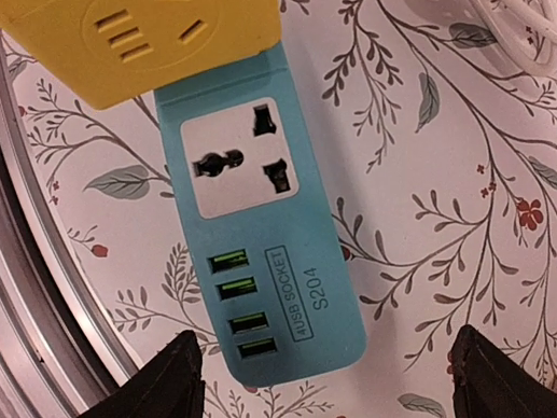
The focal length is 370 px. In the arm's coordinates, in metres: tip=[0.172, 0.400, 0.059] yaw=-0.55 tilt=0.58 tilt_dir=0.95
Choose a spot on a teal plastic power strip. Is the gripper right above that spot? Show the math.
Teal plastic power strip: pixel (263, 262)
Going straight down, the gripper lands at: (324, 332)
Gap right in the picture ≈ -0.019 m
Gap up in the picture ≈ 0.023 m
Picture right, in the arm's axes = (cos(yaw), sin(yaw)) = (cos(-0.55), sin(-0.55)) = (0.853, -0.523)
Picture up, in the arm's axes = (-sin(yaw), cos(yaw)) = (0.523, 0.853)
Move = gap right × picture right + gap up × picture up = -0.019 × (0.853, -0.523) + 0.023 × (0.523, 0.853) = (-0.004, 0.030) m
New position = tip + move = (0.172, 0.400) + (-0.004, 0.030) = (0.168, 0.430) m
Length of the move = √((-0.004)² + 0.030²) = 0.030 m
Lined up (within 0.02 m)? 0.030 ≥ 0.02, so no
